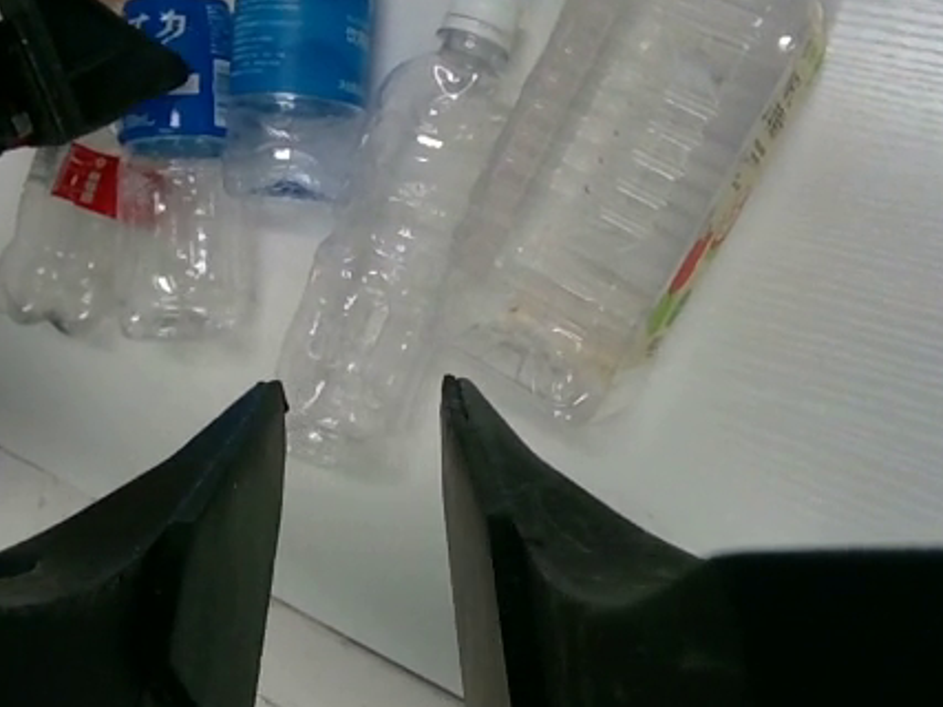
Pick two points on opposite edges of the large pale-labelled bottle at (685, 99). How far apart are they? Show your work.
Actual size ≈ 8.8 cm
Endpoints: (554, 25), (773, 149)
Apparent size = √((773 − 554)² + (149 − 25)²) = 252 px
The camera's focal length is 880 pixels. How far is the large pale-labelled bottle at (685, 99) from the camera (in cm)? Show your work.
Distance = focal length × actual size / apparent size = 880 × 8.8 / 252 = 30.7 cm
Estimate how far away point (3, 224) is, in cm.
54.1
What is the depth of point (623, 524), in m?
0.085
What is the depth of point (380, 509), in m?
0.414
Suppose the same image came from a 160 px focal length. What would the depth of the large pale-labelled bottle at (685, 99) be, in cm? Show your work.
Distance = focal length × actual size / apparent size = 160 × 8.8 / 252 = 5.6 cm
